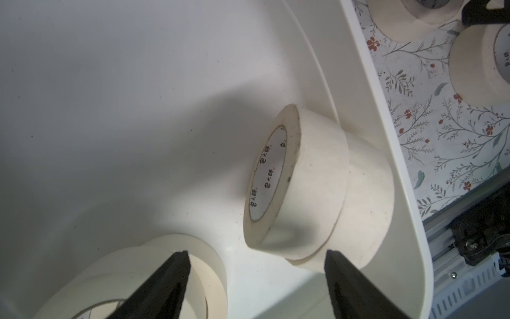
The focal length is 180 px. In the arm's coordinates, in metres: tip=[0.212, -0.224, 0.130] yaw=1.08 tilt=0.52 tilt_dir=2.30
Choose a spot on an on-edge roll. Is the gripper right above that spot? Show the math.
On-edge roll: pixel (362, 226)
Where the gripper would land: (235, 207)
Gap right in the image ≈ 0.065 m
Gap up in the image ≈ 0.013 m (as if seen from straight overhead; perspective puts the point's pixel below the landing spot)
Image right, in the arm's axes = (cos(yaw), sin(yaw)) = (cos(1.08), sin(1.08)) = (0.471, 0.882)
Image up, in the arm's axes = (-sin(yaw), cos(yaw)) = (-0.882, 0.471)
Move = gap right · image right + gap up · image up = 0.065 · (0.471, 0.882) + 0.013 · (-0.882, 0.471) = (0.019, 0.063) m
Target = tip + move = (0.212, -0.224) + (0.019, 0.063) = (0.231, -0.161) m
Distance to move = √(0.019² + 0.063²) = 0.066 m
Lined up (within 0.02 m)? 0.066 ≥ 0.02, so no
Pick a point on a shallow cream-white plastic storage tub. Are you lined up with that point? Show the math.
Shallow cream-white plastic storage tub: pixel (146, 91)
Where the gripper would land: (235, 207)
Gap right in the image ≈ -0.095 m
Gap up in the image ≈ 0.120 m
Image right, in the arm's axes = (cos(yaw), sin(yaw)) = (cos(1.08), sin(1.08)) = (0.471, 0.882)
Image up, in the arm's axes = (-sin(yaw), cos(yaw)) = (-0.882, 0.471)
Move = gap right · image right + gap up · image up = -0.095 · (0.471, 0.882) + 0.120 · (-0.882, 0.471) = (-0.151, -0.027) m
Target = tip + move = (0.212, -0.224) + (-0.151, -0.027) = (0.061, -0.251) m
Distance to move = √((-0.151)² + (-0.027)²) = 0.153 m
Lined up (within 0.02 m)? 0.153 ≥ 0.02, so no
